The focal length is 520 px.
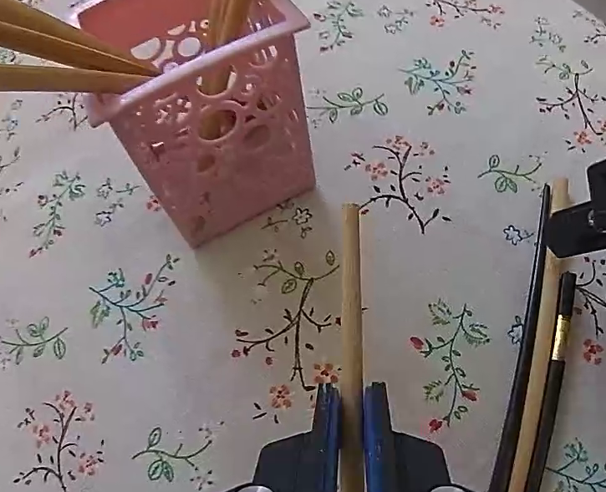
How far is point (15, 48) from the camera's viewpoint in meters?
0.128

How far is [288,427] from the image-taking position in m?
0.196

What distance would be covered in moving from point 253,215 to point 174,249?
0.041m

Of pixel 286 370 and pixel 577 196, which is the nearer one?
pixel 286 370

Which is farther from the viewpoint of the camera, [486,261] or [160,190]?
[486,261]

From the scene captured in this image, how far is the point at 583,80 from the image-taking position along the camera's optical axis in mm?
266

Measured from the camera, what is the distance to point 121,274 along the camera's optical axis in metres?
0.240

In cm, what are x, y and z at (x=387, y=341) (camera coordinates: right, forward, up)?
(3.5, 20.8, -3.9)

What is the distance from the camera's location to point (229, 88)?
174mm

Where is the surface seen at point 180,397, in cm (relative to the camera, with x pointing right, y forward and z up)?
(-5.3, 20.7, -6.3)

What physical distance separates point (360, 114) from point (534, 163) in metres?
0.095

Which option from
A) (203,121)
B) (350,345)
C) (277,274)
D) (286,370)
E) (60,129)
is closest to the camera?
(350,345)

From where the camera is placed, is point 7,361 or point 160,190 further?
point 7,361

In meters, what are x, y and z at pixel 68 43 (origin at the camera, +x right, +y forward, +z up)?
(-0.076, 0.145, 0.065)

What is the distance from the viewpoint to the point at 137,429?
7.97 inches

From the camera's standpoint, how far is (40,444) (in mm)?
203

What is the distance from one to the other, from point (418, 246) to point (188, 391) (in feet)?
0.390

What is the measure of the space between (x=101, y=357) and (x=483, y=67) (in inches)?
10.14

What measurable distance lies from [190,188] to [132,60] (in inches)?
2.28

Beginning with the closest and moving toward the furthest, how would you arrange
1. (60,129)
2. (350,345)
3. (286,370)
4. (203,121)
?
(350,345) < (203,121) < (286,370) < (60,129)

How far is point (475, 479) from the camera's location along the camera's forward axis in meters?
0.176

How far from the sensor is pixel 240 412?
0.202 meters

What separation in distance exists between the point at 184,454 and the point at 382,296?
0.352 ft
